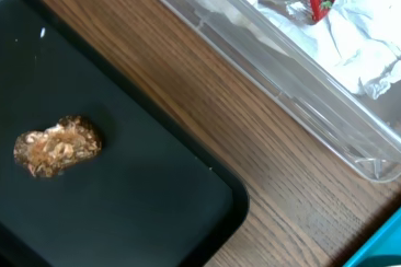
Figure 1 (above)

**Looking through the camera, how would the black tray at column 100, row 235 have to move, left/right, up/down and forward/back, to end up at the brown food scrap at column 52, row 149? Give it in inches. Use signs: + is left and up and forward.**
[1.1, 2.7, -0.9]

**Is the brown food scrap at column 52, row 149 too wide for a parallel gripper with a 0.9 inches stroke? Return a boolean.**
true

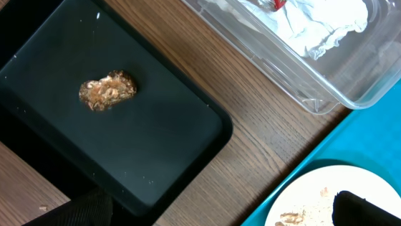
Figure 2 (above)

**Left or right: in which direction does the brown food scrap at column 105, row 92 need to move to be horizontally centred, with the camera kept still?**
right

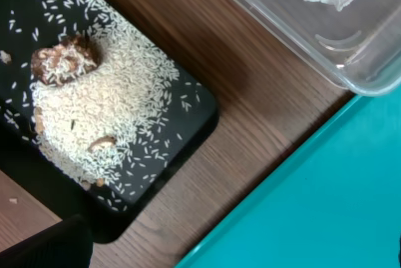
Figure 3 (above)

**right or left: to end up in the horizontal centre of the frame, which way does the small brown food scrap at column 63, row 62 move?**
right

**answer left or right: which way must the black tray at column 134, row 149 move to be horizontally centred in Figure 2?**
right

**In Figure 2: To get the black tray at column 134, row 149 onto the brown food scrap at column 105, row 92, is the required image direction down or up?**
up

